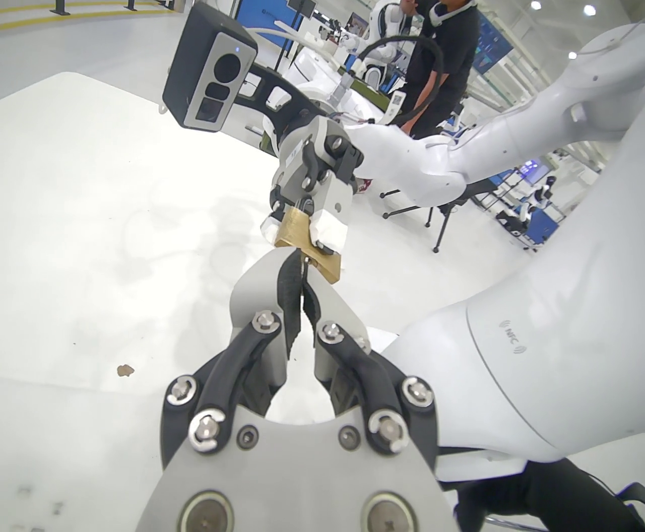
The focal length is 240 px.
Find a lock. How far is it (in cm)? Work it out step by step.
Location: (302, 238)
Edges: (281, 223), (340, 263)
Size in the image = √((340 − 281)² + (263 − 223)²) = 71 px
Actual size ≈ 4.3 cm
Distance = focal length × actual size ÷ size in the image = 240 × 4.3 ÷ 71 = 14.5 cm
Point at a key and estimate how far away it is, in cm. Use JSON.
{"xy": [305, 269], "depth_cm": 12.5}
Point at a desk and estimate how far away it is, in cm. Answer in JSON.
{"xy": [100, 200], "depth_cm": 31.6}
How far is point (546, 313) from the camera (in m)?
0.23
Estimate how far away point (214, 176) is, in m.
0.47
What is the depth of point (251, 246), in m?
0.40
